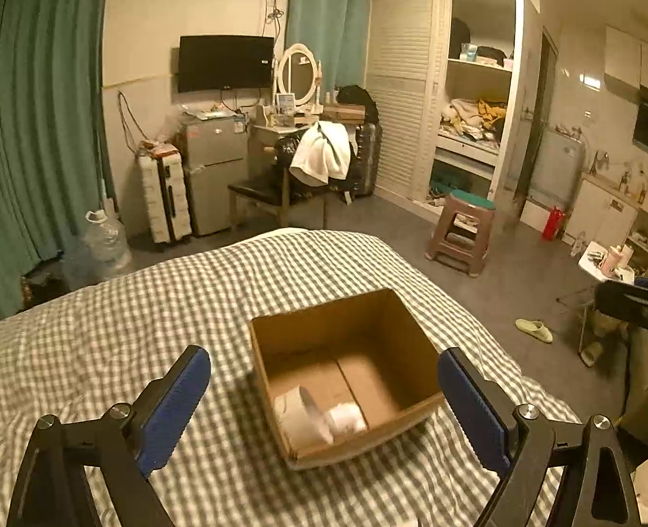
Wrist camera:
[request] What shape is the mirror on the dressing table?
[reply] The mirror is oval.
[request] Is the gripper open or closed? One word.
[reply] Open
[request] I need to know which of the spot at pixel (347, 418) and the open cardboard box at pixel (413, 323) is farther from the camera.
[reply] The open cardboard box
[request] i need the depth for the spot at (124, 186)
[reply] 166.9 cm
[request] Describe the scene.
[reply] This is a small, lived-in room with a bed under a checkered cover, and a cardboard box holding white items sits on it. Behind it are a wall-mounted screen, a small fridge, a suitcase, a dressing table and a chair draped with clothes. Shelves of clothing and a kitchen area are on the right.
